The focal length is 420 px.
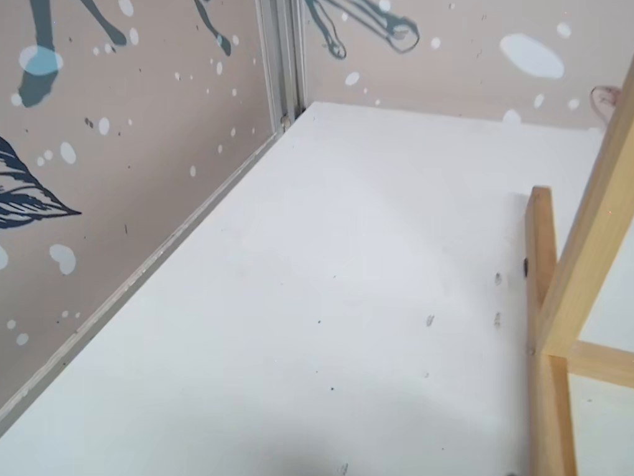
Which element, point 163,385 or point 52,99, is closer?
point 163,385

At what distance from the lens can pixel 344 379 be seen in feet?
0.789

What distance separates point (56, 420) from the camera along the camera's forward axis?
227mm

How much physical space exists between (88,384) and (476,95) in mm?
460

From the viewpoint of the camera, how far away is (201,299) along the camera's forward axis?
29.2cm

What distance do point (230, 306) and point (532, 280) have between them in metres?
0.193

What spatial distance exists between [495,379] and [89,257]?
313 millimetres

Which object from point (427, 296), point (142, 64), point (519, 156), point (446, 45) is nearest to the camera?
point (427, 296)

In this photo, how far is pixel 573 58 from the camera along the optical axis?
0.441 metres

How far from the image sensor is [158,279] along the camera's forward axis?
31.1 centimetres

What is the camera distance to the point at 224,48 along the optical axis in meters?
0.449

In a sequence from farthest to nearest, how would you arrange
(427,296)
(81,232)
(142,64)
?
(142,64) > (81,232) > (427,296)

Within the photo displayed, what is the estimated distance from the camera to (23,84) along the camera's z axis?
26.7 centimetres

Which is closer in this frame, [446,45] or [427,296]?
[427,296]

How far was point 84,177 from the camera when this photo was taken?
32.2cm

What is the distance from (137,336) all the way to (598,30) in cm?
47.4

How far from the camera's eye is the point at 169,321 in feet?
0.915

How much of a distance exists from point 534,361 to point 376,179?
206mm

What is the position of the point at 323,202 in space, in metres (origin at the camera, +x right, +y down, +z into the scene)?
(0.004, -0.028, 0.370)

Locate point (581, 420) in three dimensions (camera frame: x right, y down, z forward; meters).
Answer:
(0.130, 0.086, 0.217)

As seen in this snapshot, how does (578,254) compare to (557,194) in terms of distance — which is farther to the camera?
(557,194)

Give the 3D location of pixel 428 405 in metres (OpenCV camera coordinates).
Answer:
(0.059, 0.085, 0.226)

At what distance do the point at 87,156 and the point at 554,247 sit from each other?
33.9 cm
